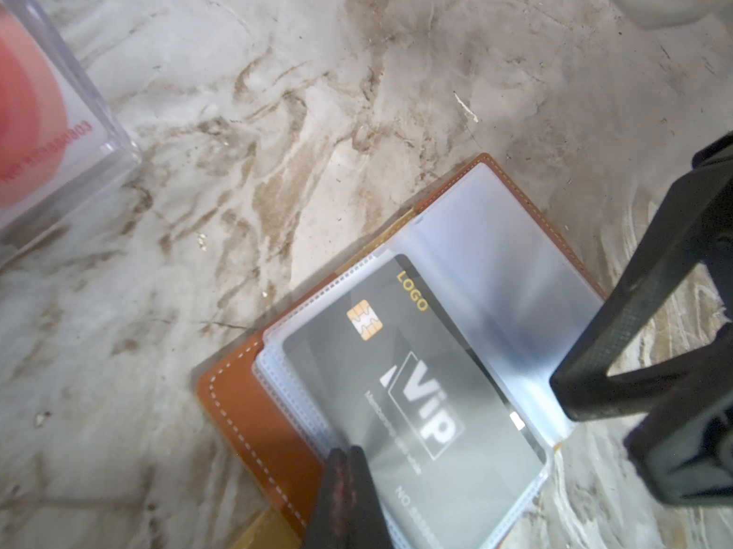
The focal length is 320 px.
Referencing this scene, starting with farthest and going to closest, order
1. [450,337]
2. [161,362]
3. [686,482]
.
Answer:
1. [450,337]
2. [161,362]
3. [686,482]

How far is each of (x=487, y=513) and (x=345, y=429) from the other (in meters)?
0.053

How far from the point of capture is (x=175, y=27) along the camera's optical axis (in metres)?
0.131

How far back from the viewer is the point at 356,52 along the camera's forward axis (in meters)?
0.159

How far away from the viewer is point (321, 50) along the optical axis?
152 millimetres

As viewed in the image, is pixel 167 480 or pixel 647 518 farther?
pixel 647 518

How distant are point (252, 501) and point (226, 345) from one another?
4.4 centimetres

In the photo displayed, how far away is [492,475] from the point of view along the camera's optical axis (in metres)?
0.105

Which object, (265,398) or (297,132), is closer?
(265,398)

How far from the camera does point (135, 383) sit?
90 mm

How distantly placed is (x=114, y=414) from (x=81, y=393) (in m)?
0.011

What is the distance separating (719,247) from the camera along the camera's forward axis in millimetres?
97

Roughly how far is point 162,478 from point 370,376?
6.6cm

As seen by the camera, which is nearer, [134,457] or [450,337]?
[134,457]

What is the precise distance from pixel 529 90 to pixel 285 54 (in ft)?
0.454

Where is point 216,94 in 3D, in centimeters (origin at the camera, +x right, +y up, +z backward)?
(-6.1, 6.8, -12.8)

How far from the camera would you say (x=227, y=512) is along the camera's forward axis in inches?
3.45

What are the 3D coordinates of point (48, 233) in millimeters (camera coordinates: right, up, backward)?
(-100, 12, -94)

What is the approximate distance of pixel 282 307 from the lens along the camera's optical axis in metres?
0.111

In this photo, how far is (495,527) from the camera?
102mm

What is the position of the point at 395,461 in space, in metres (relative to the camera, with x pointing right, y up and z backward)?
(0.009, -0.055, -0.098)

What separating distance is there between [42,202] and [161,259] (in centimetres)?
3.5

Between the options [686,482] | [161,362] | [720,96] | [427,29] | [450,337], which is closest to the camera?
[686,482]
